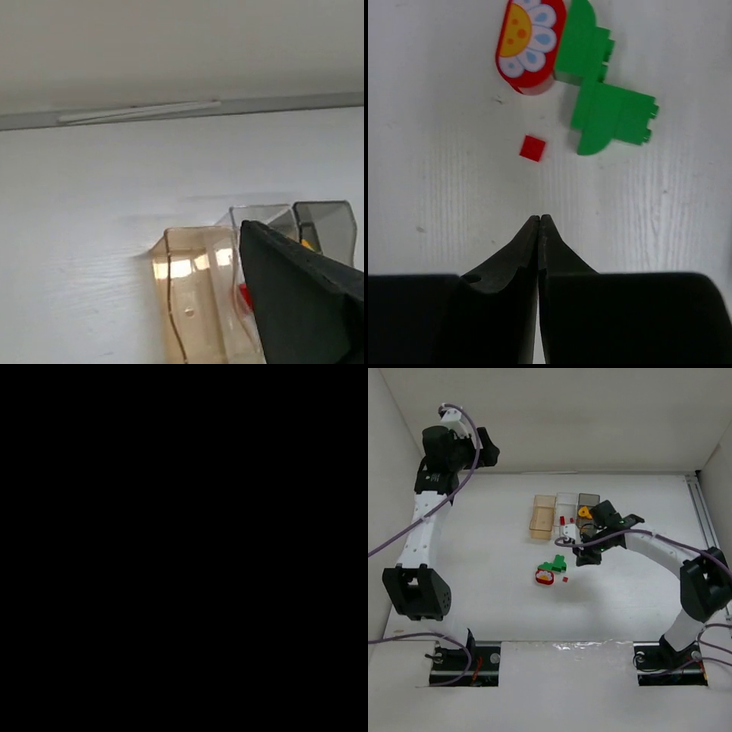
[request] Estimate the straight-line distance from the gripper tips to the amber box located at <205, 322>. Use mm.
[reply] About 380 millimetres straight-line.
